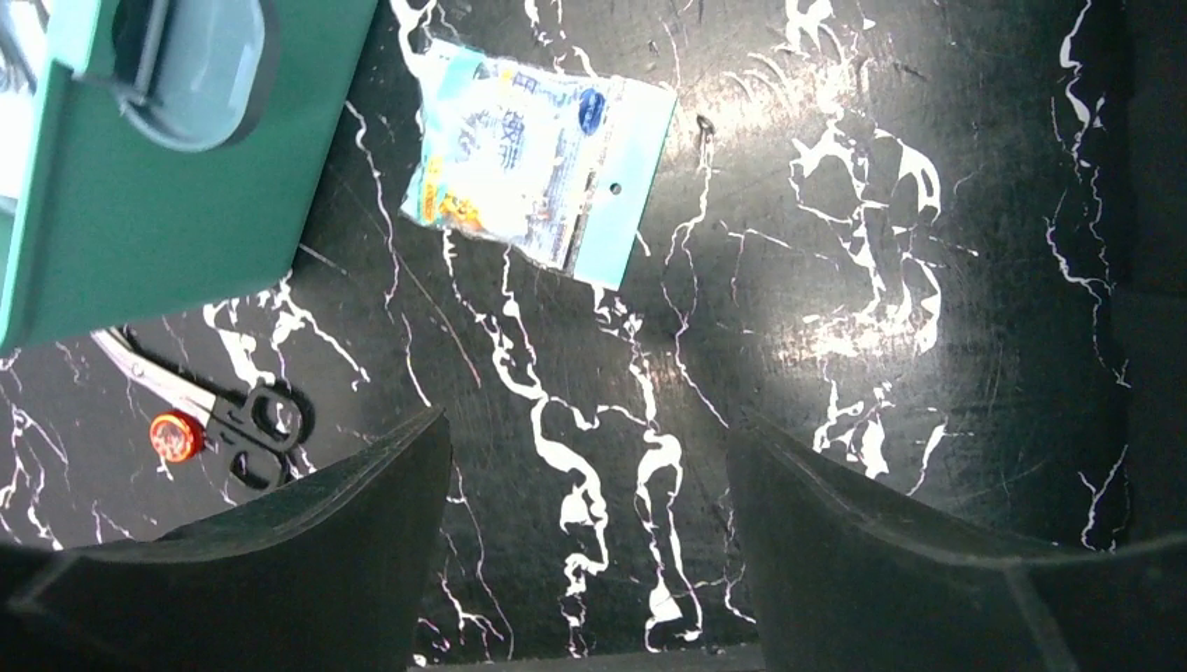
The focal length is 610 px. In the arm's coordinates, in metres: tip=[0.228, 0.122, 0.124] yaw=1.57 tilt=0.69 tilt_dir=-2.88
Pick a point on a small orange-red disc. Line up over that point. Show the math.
Small orange-red disc: pixel (175, 433)
Spot straight below the gripper: (642, 333)
Offset right in the image ~ -0.234 m
Offset up in the image ~ -0.057 m
Image right, in the arm's axes = (cos(yaw), sin(yaw)) = (cos(1.57), sin(1.57)) = (0.001, 1.000)
Image up, in the arm's axes = (-sin(yaw), cos(yaw)) = (-1.000, 0.001)
Move = offset right * image right + offset up * image up = -0.234 * (0.001, 1.000) + (-0.057) * (-1.000, 0.001) = (0.057, -0.234) m
Goal = tip + move = (0.228, 0.122) + (0.057, -0.234) = (0.285, -0.112) m
Distance to move = sqrt(0.057**2 + (-0.234)**2) = 0.241 m
Lined up before moving (within 0.02 m)? 0.241 >= 0.02, so no
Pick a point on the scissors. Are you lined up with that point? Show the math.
Scissors: pixel (254, 444)
Spot straight below the gripper: (642, 333)
Offset right in the image ~ -0.192 m
Offset up in the image ~ -0.061 m
Image right, in the arm's axes = (cos(yaw), sin(yaw)) = (cos(1.57), sin(1.57)) = (0.001, 1.000)
Image up, in the arm's axes = (-sin(yaw), cos(yaw)) = (-1.000, 0.001)
Move = offset right * image right + offset up * image up = -0.192 * (0.001, 1.000) + (-0.061) * (-1.000, 0.001) = (0.061, -0.192) m
Goal = tip + move = (0.228, 0.122) + (0.061, -0.192) = (0.289, -0.070) m
Distance to move = sqrt(0.061**2 + (-0.192)**2) = 0.201 m
Lined up (within 0.02 m)? 0.201 >= 0.02, so no
